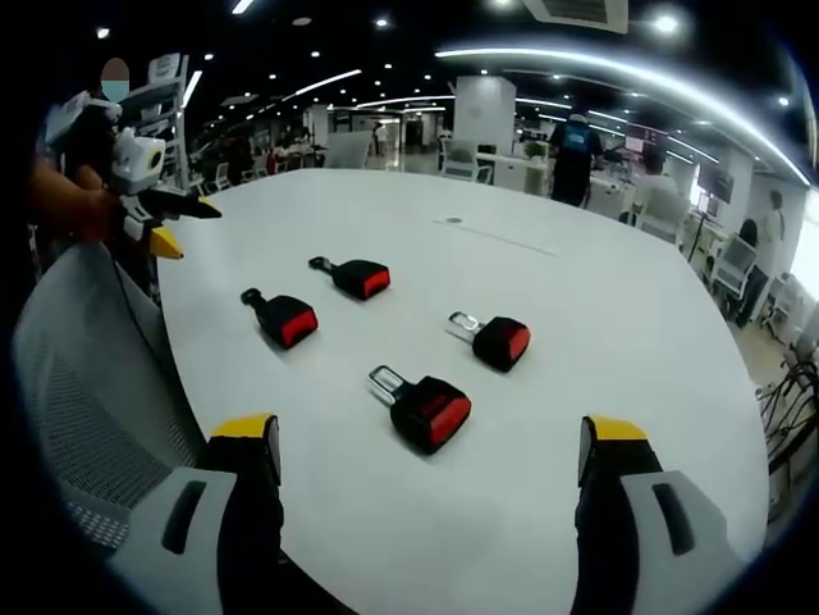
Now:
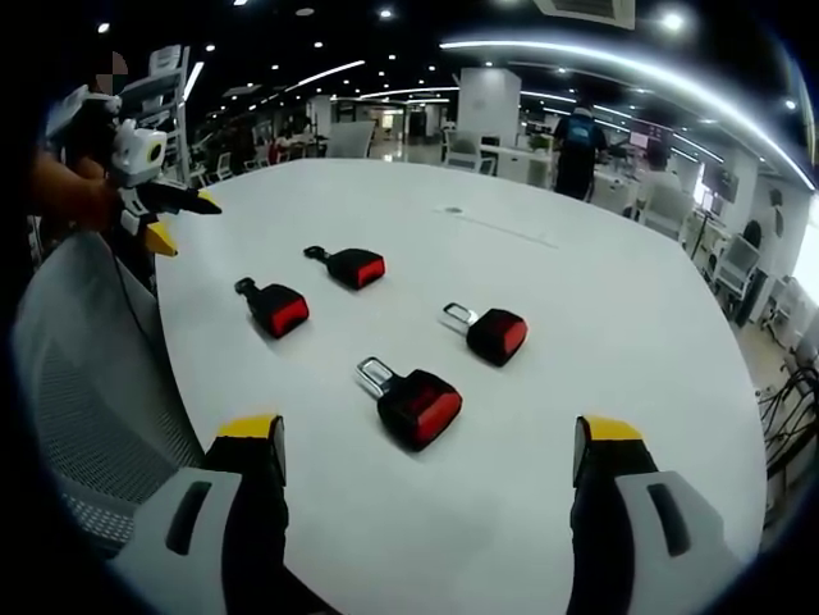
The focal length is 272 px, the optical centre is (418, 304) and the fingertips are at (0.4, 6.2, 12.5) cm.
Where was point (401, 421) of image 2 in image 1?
[415, 427]
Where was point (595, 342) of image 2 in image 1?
[596, 346]
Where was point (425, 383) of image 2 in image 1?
[436, 389]
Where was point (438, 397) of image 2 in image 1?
[449, 403]
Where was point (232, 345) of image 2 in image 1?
[240, 355]
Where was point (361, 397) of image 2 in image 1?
[374, 405]
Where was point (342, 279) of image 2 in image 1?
[348, 290]
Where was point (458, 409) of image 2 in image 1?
[468, 414]
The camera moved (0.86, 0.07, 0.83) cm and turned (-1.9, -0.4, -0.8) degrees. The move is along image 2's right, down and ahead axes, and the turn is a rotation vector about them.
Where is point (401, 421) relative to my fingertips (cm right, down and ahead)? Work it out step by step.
Match in image 1: (415, 427)
Lens distortion: small
Corrected for the turn = (415, 427) rotated by (1.9, 0.4, 0.8) degrees = (415, 416)
Parallax in x = 415 - 401 = 14 px
Pixels from centre = 415 - 418 = -3 px
Depth = (focal length · move right - pixels from centre · move ahead) / parallax = (272 · 0.86 - (-3) · 0.83) / 14 = (233.92 - (-2.49)) / 14 = 236.41 / 14 = 16.9 cm
Right of the camera ≈ -1.1 cm
Down from the camera ≈ 7.9 cm
Offset = (right, down, depth) - fingertips = (-1.1, 7.9, 16.9) - (0.4, 6.2, 12.5) = (-1.5, 1.7, 4.4) cm
Would closing now pinch that exact spot? no
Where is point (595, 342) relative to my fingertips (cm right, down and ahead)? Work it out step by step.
Match in image 1: (596, 346)
Lens distortion: too large to triangulate
Estimated depth ≈ 26.5 cm
Right of the camera ≈ 20.6 cm
Down from the camera ≈ 4.5 cm
Offset = (right, down, depth) - fingertips = (20.6, 4.5, 26.5) - (0.4, 6.2, 12.5) = (20.2, -1.7, 14.0) cm
Would closing now pinch that exact spot? no
